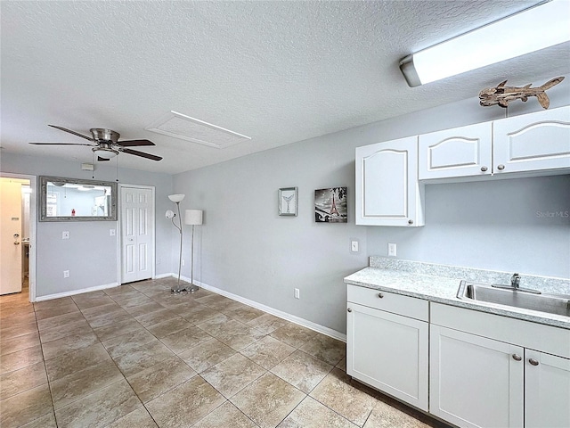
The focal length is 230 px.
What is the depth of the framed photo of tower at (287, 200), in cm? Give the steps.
Endpoints: (287, 187), (287, 216)
Actual size ≈ 38.9 cm
Apparent size = 216 − 187 = 29 px
Distance from the camera = focal length × actual size / apparent size = 230 × 38.9 / 29 = 308.5 cm
